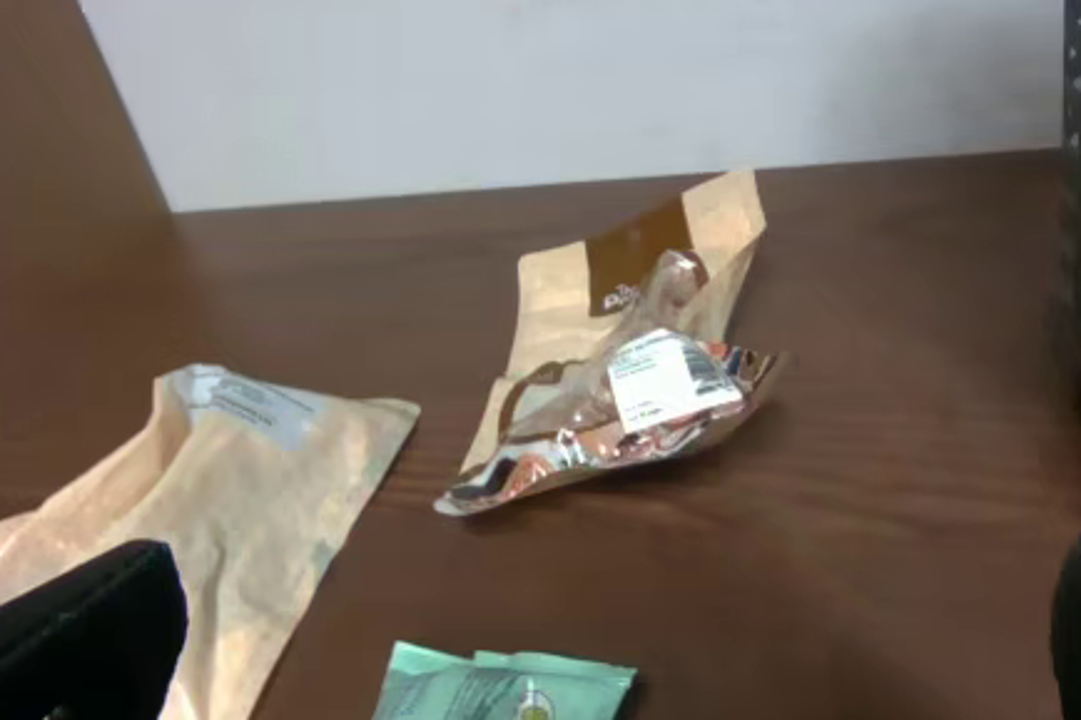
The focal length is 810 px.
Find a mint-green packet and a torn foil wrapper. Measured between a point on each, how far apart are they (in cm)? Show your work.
Mint-green packet: at (496, 701), depth ≈ 23.2 cm
Torn foil wrapper: at (623, 409), depth ≈ 33.1 cm
Difference in the image plane ≈ 8.4 cm
Depth difference = 33.1 - 23.2 = 9.9 cm
Distance = sqrt(difference in the image plane^2 + depth difference^2) = sqrt(8.4^2 + 9.9^2) = 13.0 cm
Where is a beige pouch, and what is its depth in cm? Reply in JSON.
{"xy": [252, 464], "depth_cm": 35.4}
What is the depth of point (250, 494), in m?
0.348
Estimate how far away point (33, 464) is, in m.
0.441
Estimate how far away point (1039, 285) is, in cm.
42.6
